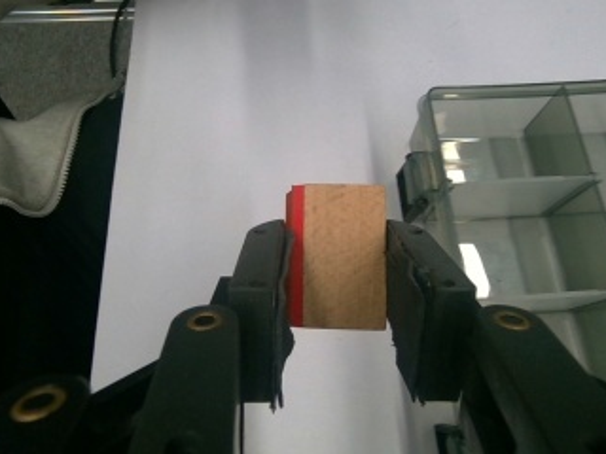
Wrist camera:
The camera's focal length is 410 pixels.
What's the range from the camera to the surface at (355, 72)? approx. 24.2 centimeters
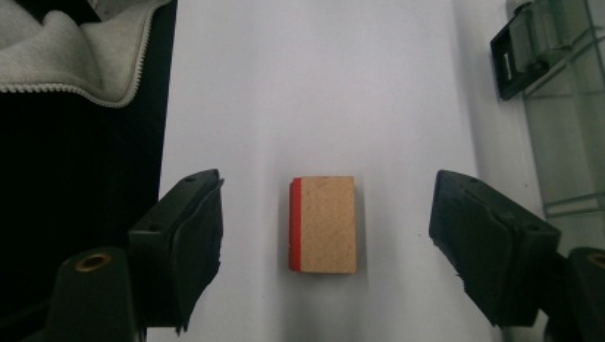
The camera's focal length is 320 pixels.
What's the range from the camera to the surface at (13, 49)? approx. 17.0 centimeters
